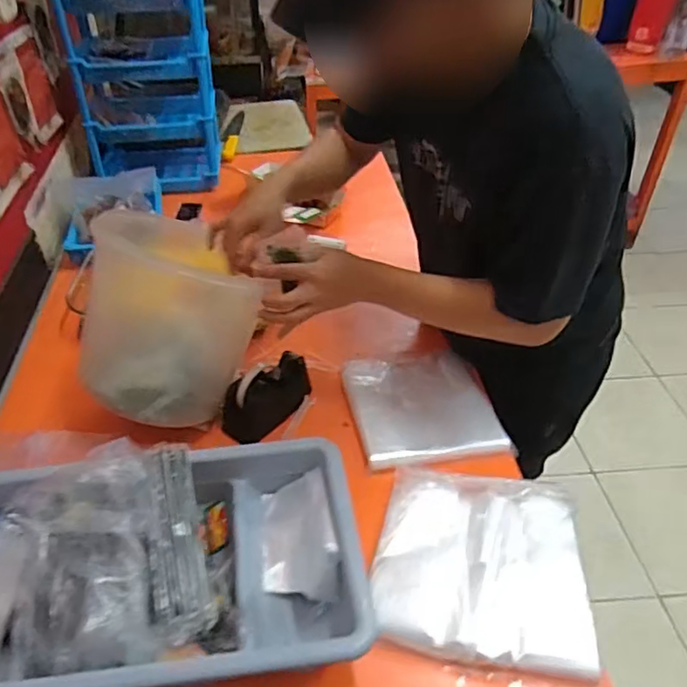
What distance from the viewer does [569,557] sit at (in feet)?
2.454

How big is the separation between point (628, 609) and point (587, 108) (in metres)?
1.530

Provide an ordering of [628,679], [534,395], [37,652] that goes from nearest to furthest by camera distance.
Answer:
[37,652]
[534,395]
[628,679]

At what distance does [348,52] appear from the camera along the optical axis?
81.9 cm

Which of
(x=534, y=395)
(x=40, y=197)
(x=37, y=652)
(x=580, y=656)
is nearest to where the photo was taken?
(x=37, y=652)

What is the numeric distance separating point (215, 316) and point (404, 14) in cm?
44.2

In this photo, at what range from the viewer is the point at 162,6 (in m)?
1.971

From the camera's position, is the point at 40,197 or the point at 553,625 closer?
the point at 553,625

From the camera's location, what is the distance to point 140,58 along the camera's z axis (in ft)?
4.805

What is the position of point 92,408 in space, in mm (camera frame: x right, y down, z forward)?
(-420, 111, 981)

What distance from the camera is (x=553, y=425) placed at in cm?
104.8

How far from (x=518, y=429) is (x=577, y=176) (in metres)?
0.491

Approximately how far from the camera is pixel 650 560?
5.589 ft

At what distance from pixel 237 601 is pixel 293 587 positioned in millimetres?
68

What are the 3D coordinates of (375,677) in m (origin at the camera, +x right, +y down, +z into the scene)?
(0.042, 0.446, 0.789)

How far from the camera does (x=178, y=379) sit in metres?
0.857

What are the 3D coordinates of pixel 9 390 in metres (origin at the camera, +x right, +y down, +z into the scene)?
(-0.560, 0.080, 0.974)

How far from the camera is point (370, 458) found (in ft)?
2.829

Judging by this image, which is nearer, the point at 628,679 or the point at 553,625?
the point at 553,625

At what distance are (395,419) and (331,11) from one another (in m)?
0.553

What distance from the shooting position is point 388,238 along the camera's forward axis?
58.23 inches

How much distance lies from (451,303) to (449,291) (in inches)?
0.59

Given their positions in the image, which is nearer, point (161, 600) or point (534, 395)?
point (161, 600)
